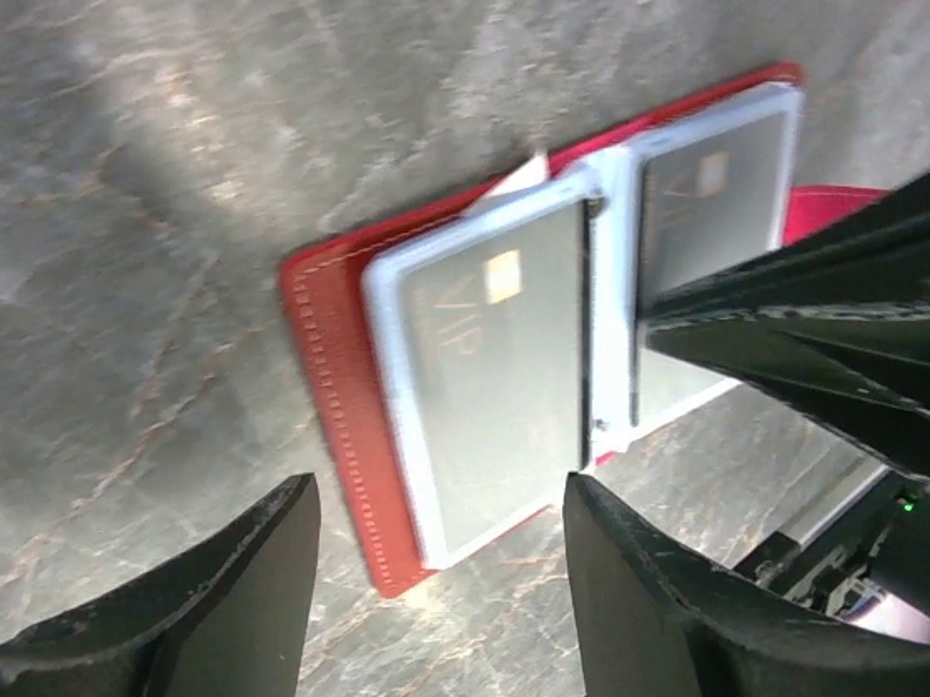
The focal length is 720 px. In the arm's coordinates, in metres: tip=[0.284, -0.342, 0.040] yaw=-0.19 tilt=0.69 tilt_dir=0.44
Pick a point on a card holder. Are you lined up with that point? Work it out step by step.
Card holder: pixel (333, 381)
Going straight down, the gripper lands at: (369, 428)
Error right in the image ~ -0.009 m
Error up in the image ~ 0.016 m
Image right, in the arm's axes = (cos(yaw), sin(yaw)) = (cos(-0.19), sin(-0.19)) = (0.982, -0.189)
Image up, in the arm's axes = (-sin(yaw), cos(yaw)) = (0.189, 0.982)
Move = error right * image right + error up * image up = -0.009 * (0.982, -0.189) + 0.016 * (0.189, 0.982) = (-0.006, 0.017) m
Goal = tip + move = (0.284, -0.342) + (-0.006, 0.017) = (0.278, -0.325) m
Distance to move = sqrt((-0.006)**2 + 0.017**2) = 0.018 m
Lined up (within 0.02 m)? 0.018 < 0.02, so yes
